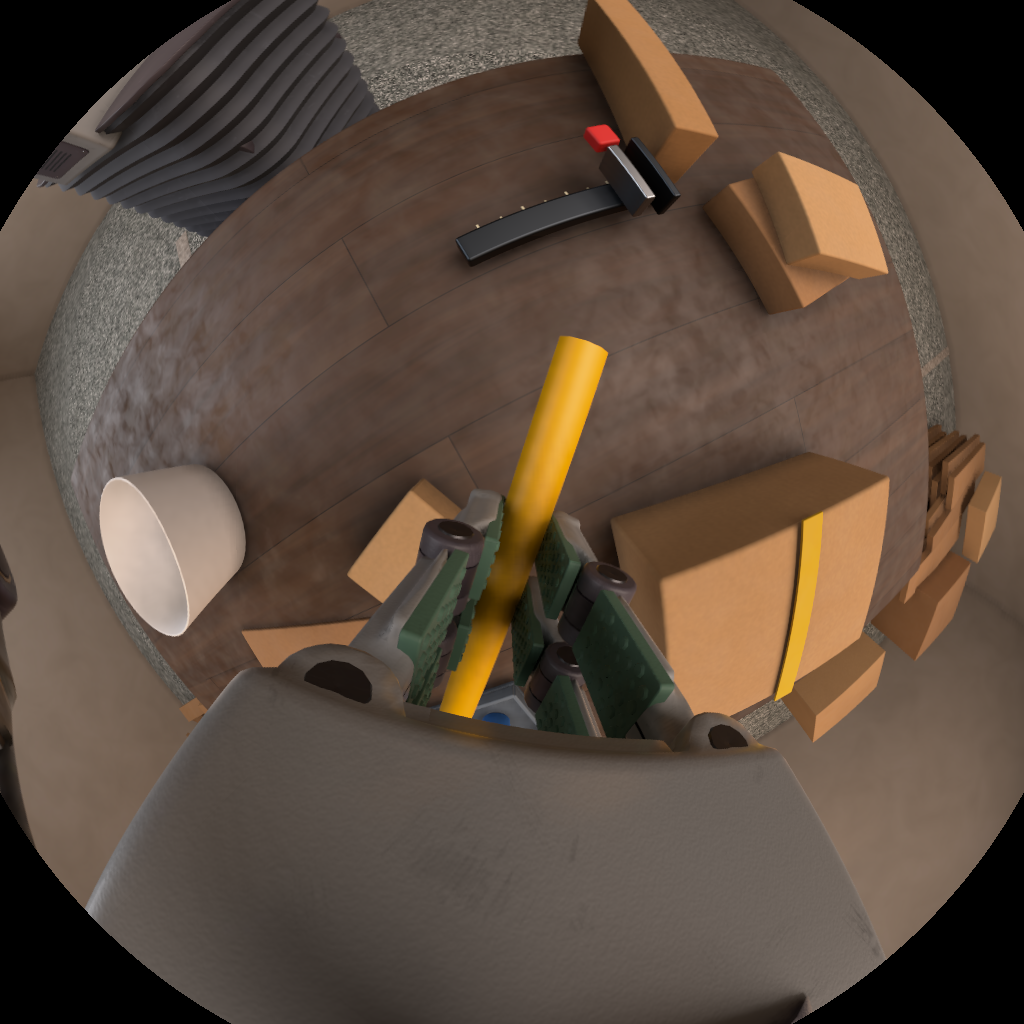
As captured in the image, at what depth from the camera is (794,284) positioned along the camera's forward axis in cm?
20.7

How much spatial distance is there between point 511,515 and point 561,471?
2.3 centimetres

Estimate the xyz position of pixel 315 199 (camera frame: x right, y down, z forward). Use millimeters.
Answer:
(-208, -331, 225)

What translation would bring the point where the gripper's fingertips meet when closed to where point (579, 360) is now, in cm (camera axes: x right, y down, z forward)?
(2.3, -7.2, -2.4)

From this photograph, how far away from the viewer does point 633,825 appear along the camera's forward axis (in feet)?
0.078

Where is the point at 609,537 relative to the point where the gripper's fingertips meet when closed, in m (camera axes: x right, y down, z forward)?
(0.101, 0.002, 0.221)

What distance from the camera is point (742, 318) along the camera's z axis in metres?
0.275

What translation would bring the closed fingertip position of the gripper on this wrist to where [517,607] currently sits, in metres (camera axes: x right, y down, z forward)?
(0.004, 0.015, 0.013)

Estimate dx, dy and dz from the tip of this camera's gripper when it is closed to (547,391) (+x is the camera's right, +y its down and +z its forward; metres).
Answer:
(0.013, -0.064, -0.016)

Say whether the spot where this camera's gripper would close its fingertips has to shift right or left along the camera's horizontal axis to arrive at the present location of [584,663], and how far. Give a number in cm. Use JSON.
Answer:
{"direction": "right", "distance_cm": 1.9}

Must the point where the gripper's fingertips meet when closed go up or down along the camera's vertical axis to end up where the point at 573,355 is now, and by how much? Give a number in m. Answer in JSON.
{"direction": "up", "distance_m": 0.074}

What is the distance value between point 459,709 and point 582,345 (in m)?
0.163

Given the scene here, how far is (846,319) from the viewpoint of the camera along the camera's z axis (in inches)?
10.29

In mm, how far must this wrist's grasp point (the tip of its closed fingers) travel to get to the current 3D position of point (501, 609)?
14

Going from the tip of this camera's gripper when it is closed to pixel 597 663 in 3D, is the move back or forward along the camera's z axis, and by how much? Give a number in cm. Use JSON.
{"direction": "back", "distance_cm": 5.4}

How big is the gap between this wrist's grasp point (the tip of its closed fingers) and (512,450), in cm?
20.9

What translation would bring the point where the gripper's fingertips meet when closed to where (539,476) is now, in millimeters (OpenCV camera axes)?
(11, -36, -12)

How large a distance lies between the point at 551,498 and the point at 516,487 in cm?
1.3

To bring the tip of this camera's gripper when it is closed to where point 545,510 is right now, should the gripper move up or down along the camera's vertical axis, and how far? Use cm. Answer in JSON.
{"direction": "up", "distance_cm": 2.5}

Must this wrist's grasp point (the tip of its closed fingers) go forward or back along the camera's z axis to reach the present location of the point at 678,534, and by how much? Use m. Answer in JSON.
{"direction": "forward", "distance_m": 0.138}
